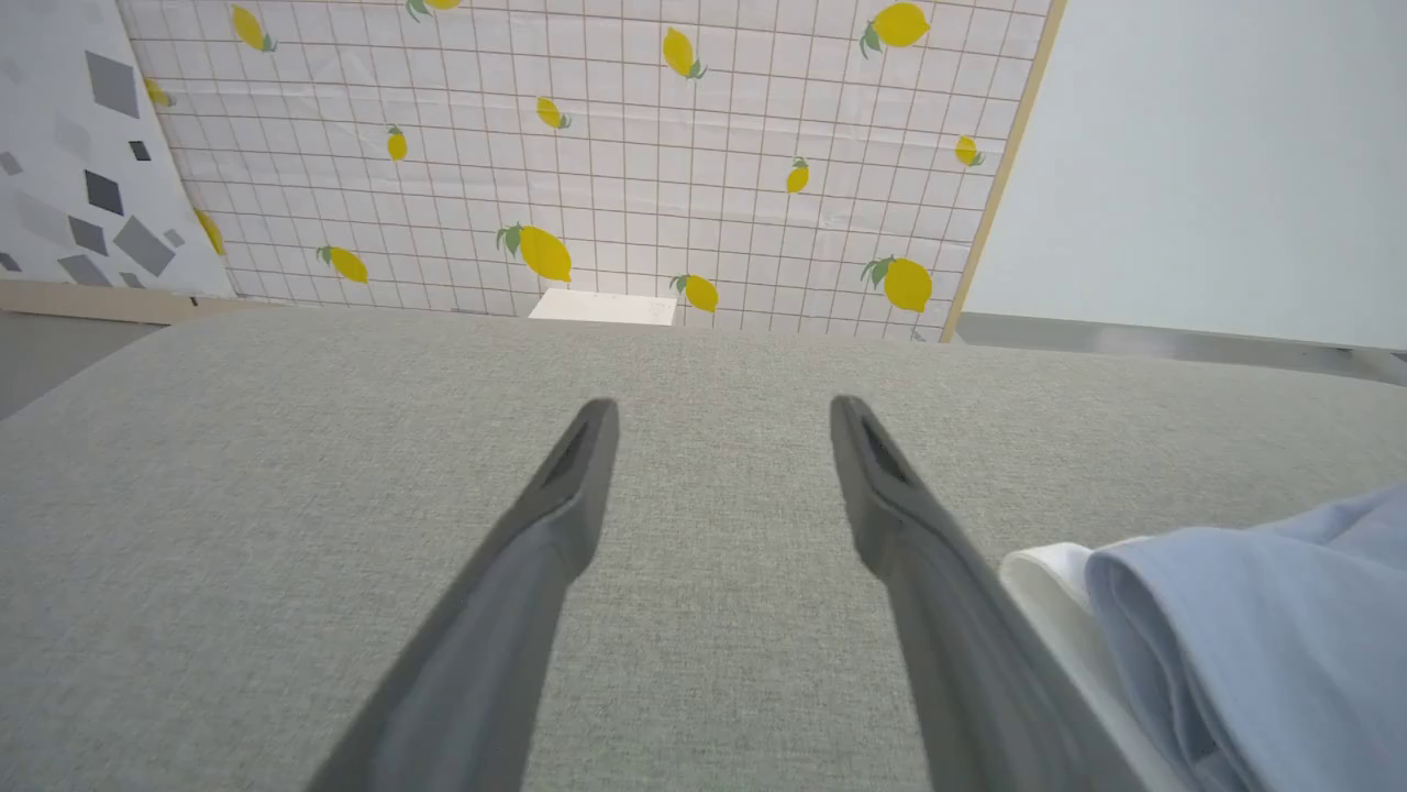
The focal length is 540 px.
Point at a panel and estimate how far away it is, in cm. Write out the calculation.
Location: (617, 165)
Endpoints: (179, 170), (999, 170)
Apparent size = 999 - 179 = 820 px
True size ≈ 126.0 cm
Depth = focal length · true size / apparent size = 540 · 126.0 / 820 = 83.0 cm
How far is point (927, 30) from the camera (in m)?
0.678
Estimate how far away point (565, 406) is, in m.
0.288
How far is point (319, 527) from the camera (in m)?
0.212
